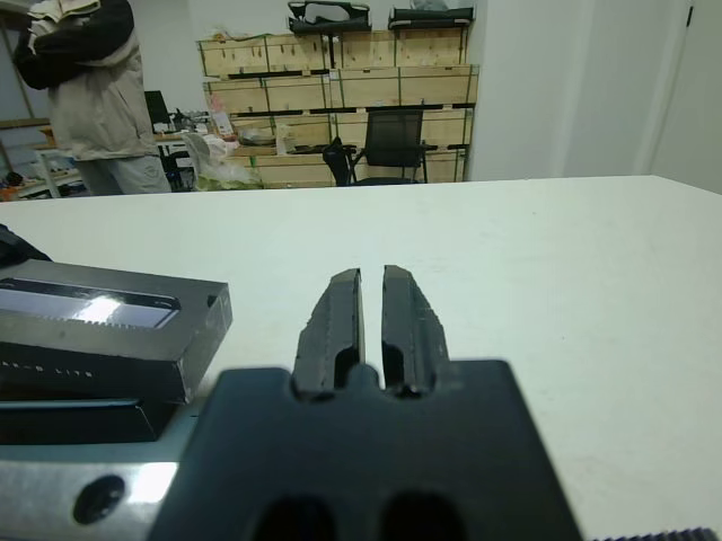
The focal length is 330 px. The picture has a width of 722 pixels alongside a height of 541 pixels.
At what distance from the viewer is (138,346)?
0.453 feet

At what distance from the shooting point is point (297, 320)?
24.4 cm

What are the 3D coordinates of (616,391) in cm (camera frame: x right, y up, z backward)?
(13.0, -5.5, -17.8)

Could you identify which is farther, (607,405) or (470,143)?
(470,143)

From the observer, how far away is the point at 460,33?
244.7 centimetres

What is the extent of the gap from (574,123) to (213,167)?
8.465ft

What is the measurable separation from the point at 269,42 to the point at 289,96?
37.5cm

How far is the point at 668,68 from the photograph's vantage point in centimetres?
198.4

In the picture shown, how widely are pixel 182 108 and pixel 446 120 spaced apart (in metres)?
2.48

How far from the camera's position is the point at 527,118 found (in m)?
2.36

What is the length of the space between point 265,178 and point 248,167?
0.15 meters

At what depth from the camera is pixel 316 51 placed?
8.158 feet

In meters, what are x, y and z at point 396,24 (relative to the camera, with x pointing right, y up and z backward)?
(0.173, 1.930, -2.418)

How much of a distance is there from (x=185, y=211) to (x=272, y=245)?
0.24 m

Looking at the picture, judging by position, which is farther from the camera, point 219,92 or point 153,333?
point 219,92

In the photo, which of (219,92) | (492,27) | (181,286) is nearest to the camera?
(181,286)

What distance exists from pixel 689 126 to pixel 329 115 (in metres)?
2.37

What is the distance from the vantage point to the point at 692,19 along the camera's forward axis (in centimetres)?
176.9

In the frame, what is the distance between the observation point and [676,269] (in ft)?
1.02

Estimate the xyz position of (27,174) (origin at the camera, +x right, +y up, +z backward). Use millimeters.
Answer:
(-3390, 1135, -3177)

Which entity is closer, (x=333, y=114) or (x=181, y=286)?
(x=181, y=286)

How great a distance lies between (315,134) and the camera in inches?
106.30

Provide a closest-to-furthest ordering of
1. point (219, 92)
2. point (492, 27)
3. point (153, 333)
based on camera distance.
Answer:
point (153, 333)
point (492, 27)
point (219, 92)
